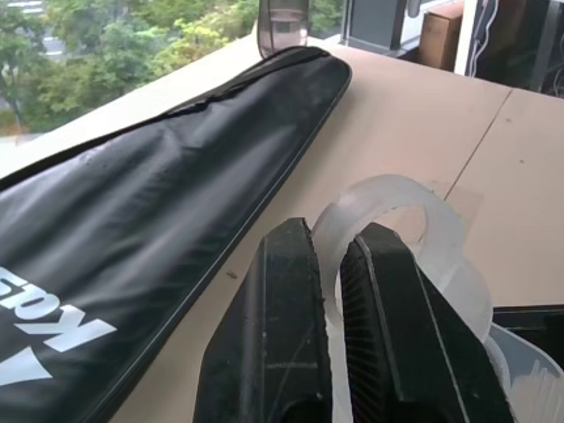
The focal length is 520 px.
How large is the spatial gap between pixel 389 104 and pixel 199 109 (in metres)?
0.234

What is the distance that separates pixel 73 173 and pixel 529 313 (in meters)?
0.303

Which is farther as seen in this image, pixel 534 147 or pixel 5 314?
pixel 534 147

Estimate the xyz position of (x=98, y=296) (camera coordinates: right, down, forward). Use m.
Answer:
(-0.105, 0.049, 0.295)

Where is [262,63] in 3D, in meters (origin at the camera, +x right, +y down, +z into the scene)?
(-0.020, -0.159, 0.549)

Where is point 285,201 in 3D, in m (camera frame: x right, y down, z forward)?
(0.004, -0.009, 0.424)

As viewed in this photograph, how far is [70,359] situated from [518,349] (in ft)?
0.701

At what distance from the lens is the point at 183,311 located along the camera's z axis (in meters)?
0.307

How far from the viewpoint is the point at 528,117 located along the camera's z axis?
583 millimetres

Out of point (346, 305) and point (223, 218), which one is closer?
point (346, 305)

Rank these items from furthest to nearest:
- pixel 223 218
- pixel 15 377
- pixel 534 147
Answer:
pixel 534 147 > pixel 223 218 > pixel 15 377

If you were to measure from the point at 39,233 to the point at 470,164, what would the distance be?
385 mm

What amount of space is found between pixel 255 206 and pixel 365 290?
31.6 cm

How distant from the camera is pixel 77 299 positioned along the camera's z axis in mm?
291

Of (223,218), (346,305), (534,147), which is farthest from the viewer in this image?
(534,147)

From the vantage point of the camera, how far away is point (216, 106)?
456 millimetres

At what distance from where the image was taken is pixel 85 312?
0.287 meters

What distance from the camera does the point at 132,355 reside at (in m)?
0.276

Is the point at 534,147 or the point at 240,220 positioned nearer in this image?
the point at 240,220

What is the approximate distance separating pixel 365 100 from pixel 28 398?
454 mm

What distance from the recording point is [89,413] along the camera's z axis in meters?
0.252

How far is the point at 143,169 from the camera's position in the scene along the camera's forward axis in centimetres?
37.9

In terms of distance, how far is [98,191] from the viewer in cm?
35.3
